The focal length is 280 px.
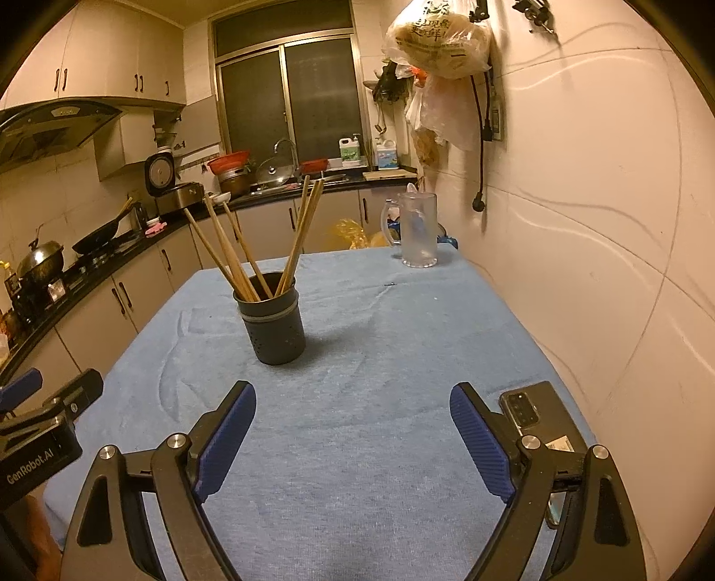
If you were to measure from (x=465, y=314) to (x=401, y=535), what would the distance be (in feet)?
1.064

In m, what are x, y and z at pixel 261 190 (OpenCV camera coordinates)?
(-0.668, -0.874, 1.806)

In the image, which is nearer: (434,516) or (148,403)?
(434,516)

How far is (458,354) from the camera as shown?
0.332 metres

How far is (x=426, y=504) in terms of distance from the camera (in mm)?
179

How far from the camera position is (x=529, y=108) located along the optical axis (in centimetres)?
34.5

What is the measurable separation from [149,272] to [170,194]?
596 mm

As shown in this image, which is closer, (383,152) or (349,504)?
(349,504)

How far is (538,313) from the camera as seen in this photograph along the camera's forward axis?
490 millimetres

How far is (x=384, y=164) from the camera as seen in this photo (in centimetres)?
166.8

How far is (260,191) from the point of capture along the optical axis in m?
1.740

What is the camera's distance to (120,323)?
0.879 m

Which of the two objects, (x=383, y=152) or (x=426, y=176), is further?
(x=383, y=152)

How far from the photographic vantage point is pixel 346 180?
4.793ft

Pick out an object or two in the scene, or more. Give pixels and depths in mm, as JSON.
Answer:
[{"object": "pitcher", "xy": [418, 230], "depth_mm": 527}, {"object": "phone", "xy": [536, 423], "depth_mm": 214}, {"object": "holder", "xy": [275, 328], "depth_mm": 320}, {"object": "table", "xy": [380, 357], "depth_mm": 345}]

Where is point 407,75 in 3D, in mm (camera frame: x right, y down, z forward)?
(205, -874, 736)

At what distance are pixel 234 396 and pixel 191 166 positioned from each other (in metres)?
2.338

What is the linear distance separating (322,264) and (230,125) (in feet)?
6.255
